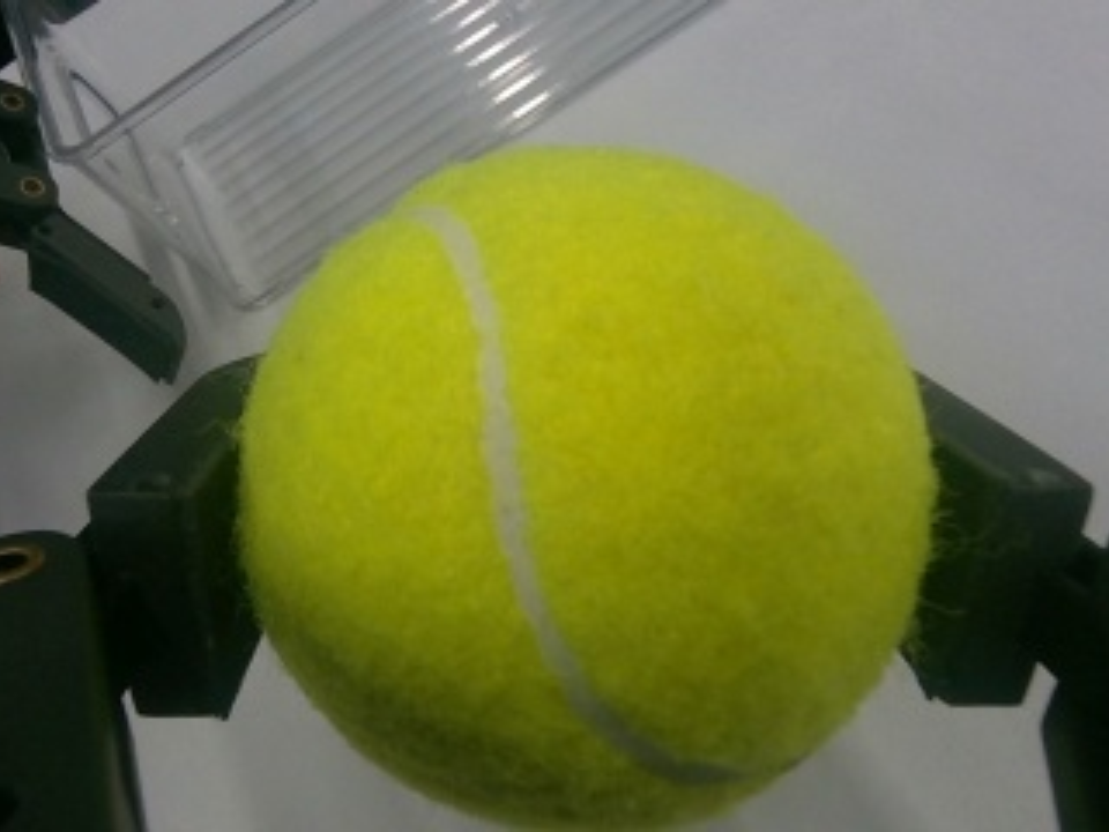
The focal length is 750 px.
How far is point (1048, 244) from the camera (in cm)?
17.0
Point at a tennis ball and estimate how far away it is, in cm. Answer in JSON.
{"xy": [587, 476], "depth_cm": 5.7}
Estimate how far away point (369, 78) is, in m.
0.267
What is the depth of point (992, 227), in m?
0.175
